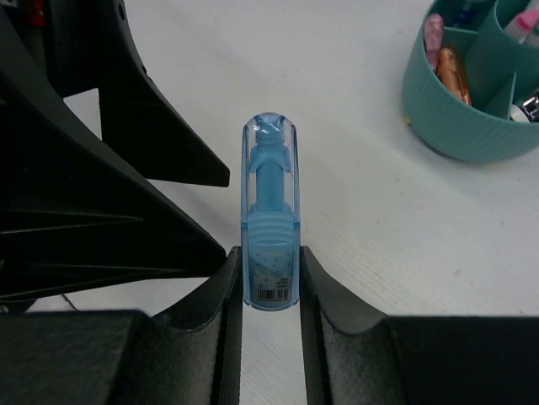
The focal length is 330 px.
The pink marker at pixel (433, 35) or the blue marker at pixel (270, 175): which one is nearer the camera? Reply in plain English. The blue marker, it seems.
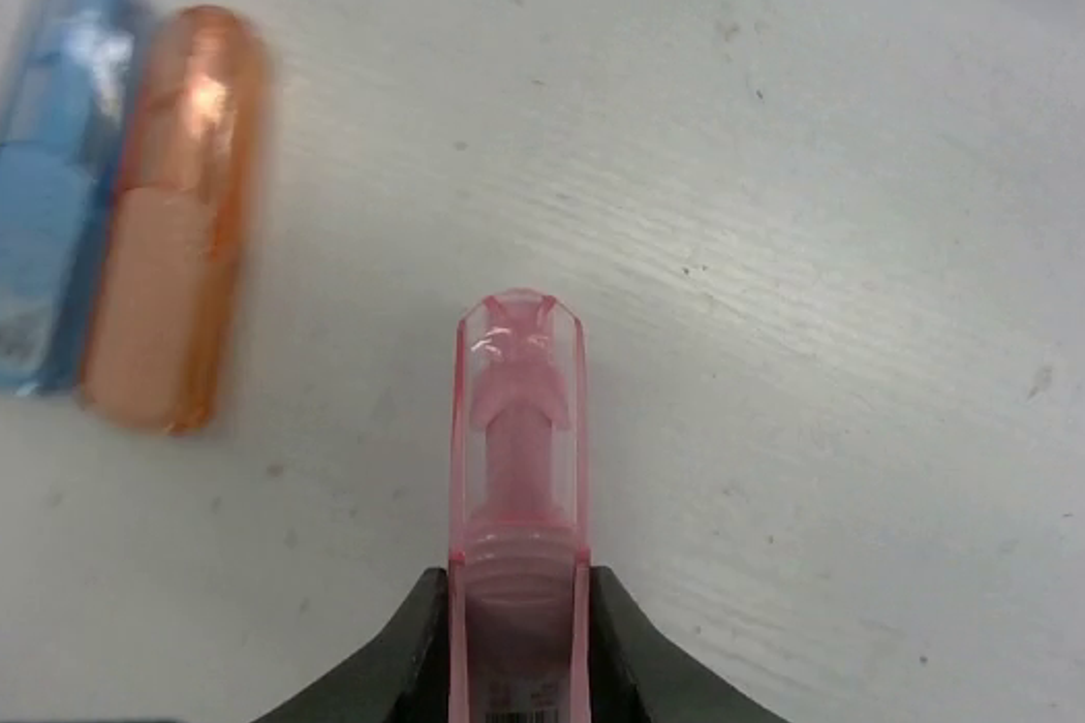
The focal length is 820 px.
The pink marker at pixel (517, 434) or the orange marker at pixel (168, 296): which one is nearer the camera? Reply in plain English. The pink marker, it seems.
